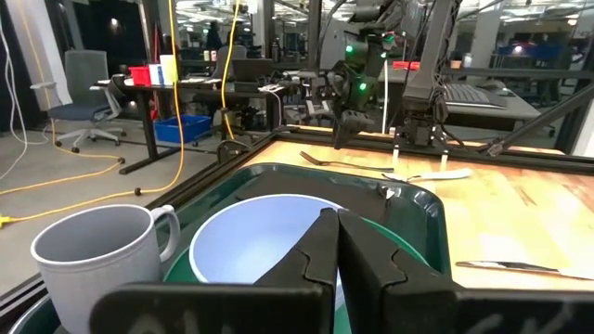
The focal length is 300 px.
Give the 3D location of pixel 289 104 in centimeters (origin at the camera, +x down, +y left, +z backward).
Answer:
(-50.0, 8.1, -231.0)

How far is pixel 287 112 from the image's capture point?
2.31 metres

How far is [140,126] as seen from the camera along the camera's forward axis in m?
3.51

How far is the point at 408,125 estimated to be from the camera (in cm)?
72.5

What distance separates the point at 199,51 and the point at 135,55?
80.9 cm

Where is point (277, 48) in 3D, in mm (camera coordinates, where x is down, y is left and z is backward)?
(-1332, 249, -3306)

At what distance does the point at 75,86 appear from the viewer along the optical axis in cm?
281.1

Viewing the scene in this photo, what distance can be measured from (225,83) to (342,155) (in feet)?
5.14

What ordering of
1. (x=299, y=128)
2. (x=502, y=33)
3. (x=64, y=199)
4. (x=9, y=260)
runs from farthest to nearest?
(x=502, y=33) → (x=64, y=199) → (x=9, y=260) → (x=299, y=128)

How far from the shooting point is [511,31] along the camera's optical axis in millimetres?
3158

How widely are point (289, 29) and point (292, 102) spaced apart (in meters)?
1.50

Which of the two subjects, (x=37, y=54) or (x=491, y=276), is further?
(x=37, y=54)

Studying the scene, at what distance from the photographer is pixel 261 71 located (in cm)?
210.7

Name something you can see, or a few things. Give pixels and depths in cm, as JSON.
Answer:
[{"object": "mug", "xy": [97, 260], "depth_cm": 21.6}]

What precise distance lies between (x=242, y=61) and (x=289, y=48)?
150.0 centimetres

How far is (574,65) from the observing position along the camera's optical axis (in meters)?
3.14

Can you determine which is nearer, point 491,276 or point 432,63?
point 491,276

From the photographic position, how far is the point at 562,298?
34mm
